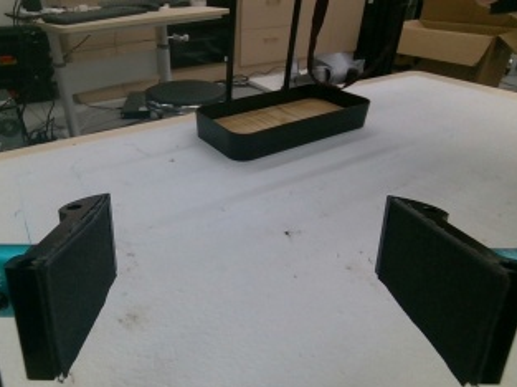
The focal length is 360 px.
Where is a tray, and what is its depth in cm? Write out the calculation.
Position in the image: (248, 119)
Endpoints: (201, 138), (369, 103)
Apparent size = sqrt((369 - 201)^2 + (138 - 103)^2) = 172 px
Physical size: about 20.4 cm
Distance = focal length * physical size / apparent size = 360 * 20.4 / 172 = 42.7 cm
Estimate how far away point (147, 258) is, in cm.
25.2
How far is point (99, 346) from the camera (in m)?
0.194
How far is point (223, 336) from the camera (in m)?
0.198
